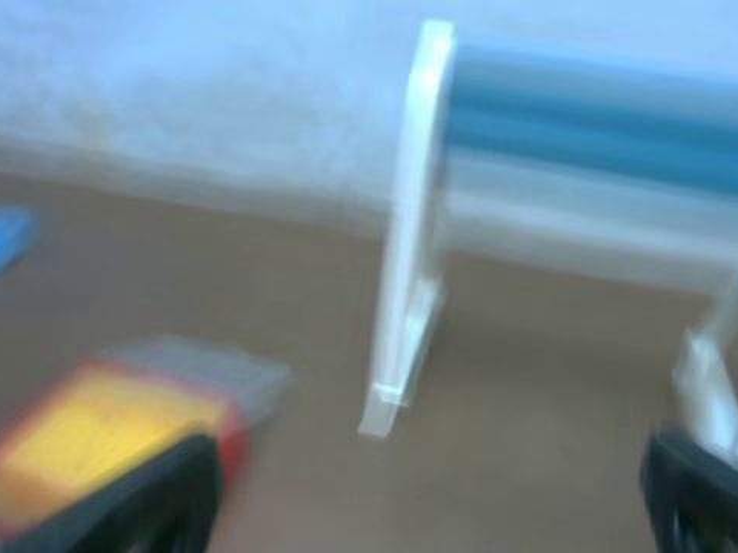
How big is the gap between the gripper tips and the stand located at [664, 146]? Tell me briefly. Around 284 millimeters to the stand located at [664, 146].
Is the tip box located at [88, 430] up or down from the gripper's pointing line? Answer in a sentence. Move down.
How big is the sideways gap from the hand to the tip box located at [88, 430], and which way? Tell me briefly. Around 223 millimeters left.
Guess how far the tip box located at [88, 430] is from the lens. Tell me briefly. Maybe 321 millimeters.
